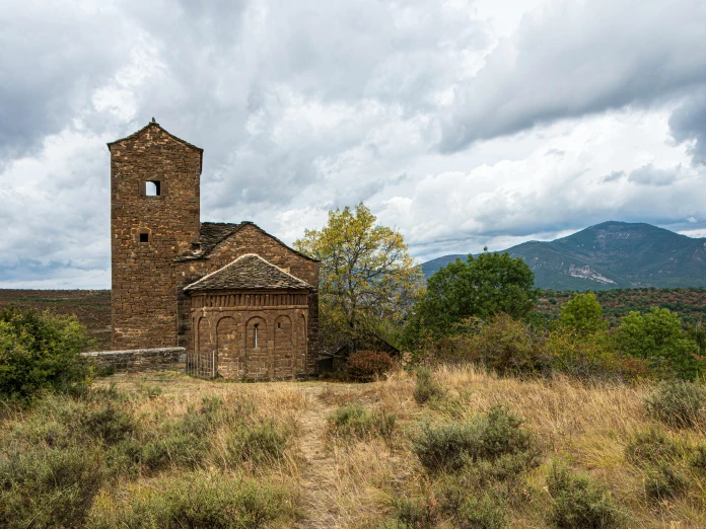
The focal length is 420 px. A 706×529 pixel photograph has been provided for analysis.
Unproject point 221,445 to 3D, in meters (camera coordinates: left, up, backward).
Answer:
(1.68, -2.32, -5.38)

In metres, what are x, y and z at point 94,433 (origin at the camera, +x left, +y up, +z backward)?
(3.55, -2.32, -5.82)

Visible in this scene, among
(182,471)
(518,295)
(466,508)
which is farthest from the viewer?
(518,295)

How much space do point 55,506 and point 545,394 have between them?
7054 mm

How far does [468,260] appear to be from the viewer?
24598 millimetres

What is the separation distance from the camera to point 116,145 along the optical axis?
60.9ft

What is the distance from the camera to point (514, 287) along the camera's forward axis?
886 inches

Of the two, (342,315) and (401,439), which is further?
(342,315)

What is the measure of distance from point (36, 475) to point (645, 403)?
724 centimetres

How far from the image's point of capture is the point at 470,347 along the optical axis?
42.0ft

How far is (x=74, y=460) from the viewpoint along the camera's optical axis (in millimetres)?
3996

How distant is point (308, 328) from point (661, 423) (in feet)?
45.7

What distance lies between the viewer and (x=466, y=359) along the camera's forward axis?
12.7m

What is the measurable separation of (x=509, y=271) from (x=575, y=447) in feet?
63.6

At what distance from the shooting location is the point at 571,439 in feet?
17.1

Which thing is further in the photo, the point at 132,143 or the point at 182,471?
the point at 132,143

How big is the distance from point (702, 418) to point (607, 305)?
61506 mm

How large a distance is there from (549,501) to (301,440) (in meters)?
3.67

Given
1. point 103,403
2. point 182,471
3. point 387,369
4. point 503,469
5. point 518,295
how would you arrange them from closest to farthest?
point 503,469 < point 182,471 < point 103,403 < point 387,369 < point 518,295

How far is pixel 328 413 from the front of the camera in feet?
25.3

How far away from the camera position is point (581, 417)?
5.89 metres

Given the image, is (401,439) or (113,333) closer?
(401,439)

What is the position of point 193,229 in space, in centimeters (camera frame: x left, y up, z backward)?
(728, 159, -1922)
